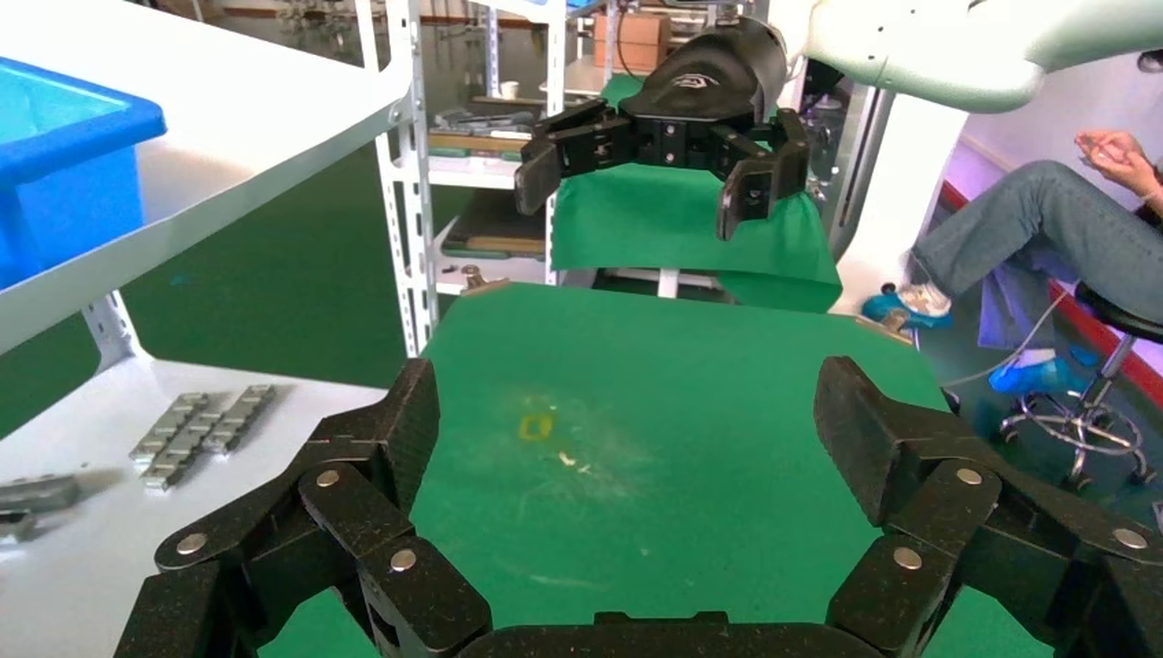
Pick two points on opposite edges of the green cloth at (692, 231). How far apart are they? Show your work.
Actual span ≈ 63.5 cm
Endpoints: (556, 205), (831, 258)
Apparent span = √((831 - 556)² + (258 - 205)²) = 280 px
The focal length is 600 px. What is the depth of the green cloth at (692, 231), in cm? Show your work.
Distance from the camera = focal length × actual span / apparent span = 600 × 63.5 / 280 = 136.1 cm
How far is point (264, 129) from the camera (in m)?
0.480
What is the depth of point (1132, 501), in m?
1.626
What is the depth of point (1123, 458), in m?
1.766
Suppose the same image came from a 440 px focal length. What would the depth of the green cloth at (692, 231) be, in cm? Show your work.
Distance from the camera = focal length × actual span / apparent span = 440 × 63.5 / 280 = 99.8 cm
